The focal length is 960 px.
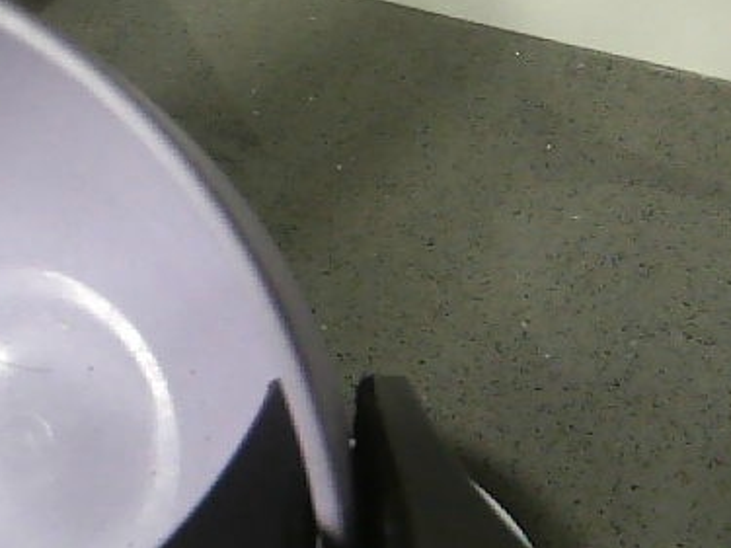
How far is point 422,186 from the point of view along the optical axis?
591 mm

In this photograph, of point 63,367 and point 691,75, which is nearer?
point 63,367

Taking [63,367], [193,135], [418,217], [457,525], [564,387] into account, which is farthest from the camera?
[193,135]

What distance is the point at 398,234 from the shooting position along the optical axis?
22.60 inches

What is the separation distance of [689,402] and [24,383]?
37.5cm

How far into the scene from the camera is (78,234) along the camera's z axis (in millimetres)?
139

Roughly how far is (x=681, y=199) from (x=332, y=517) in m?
0.47

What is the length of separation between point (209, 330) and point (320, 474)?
46 millimetres

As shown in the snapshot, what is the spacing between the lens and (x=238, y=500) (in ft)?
0.29

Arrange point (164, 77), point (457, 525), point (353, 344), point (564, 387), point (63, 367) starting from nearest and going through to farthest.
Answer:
point (457, 525) < point (63, 367) < point (564, 387) < point (353, 344) < point (164, 77)

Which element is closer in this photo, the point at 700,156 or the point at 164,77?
the point at 700,156

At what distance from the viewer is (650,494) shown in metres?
0.44

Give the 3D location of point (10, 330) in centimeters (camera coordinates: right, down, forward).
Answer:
(-5.5, 0.9, 15.1)

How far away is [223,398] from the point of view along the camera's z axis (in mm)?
137

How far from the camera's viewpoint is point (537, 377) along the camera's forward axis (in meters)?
0.49

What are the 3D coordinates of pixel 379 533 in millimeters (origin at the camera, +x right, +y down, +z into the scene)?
(1, 23, 86)

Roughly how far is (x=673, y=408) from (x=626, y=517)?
0.06 metres

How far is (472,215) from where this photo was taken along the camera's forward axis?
1.856ft

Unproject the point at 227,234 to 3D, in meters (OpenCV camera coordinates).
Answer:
(-0.015, -0.004, 0.103)

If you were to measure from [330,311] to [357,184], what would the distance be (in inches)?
3.78

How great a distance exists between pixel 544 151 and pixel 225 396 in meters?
0.47

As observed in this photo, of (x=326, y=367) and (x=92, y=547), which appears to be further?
(x=92, y=547)

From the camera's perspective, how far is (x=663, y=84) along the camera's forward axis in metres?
0.58
